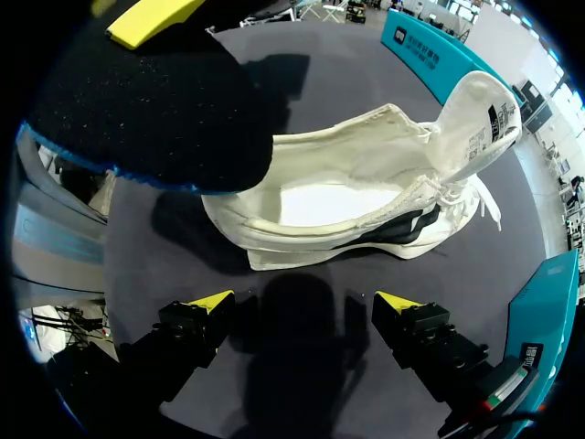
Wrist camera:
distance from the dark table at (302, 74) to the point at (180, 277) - 36.7 cm
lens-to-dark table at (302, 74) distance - 27.1 cm
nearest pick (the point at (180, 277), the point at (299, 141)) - the point at (299, 141)
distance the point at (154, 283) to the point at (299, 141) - 21.8 cm
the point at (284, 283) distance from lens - 17.6 cm
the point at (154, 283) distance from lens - 16.7 cm
